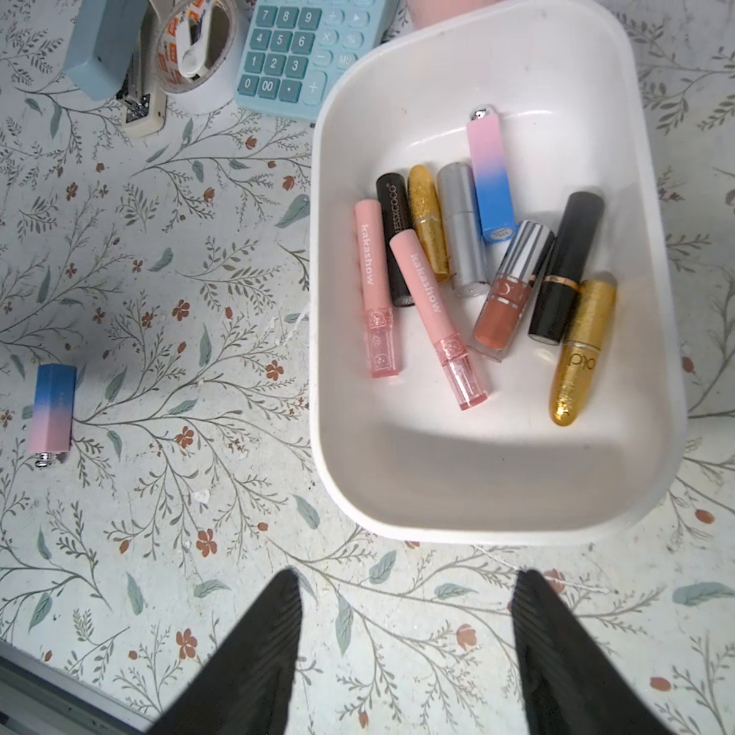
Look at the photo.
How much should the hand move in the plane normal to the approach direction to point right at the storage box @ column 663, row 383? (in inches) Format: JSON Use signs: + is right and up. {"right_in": 4.0, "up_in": 0.1}
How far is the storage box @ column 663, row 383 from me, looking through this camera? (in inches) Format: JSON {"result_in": 6.7}
